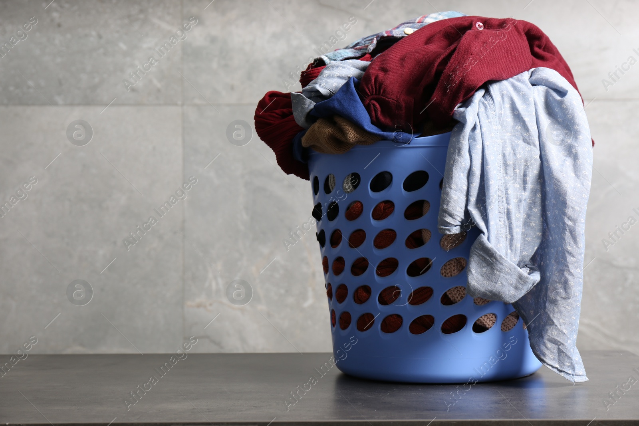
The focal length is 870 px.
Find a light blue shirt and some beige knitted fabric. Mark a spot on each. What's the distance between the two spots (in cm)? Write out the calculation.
Light blue shirt: pixel (525, 203), depth ~ 131.0 cm
Beige knitted fabric: pixel (336, 135), depth ~ 134.7 cm
Gap across the image ~ 30.3 cm
Depth gap = 134.7 - 131.0 = 3.7 cm
Total distance = sqrt(gap across the image**2 + depth gap**2) = sqrt(30.3**2 + 3.7**2) = 30.5 cm
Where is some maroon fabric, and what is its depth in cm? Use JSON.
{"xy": [450, 68], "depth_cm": 131.6}
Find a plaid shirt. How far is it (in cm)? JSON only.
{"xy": [393, 33], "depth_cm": 148.8}
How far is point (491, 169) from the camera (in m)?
1.28
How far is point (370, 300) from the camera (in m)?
1.38
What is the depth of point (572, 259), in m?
1.29
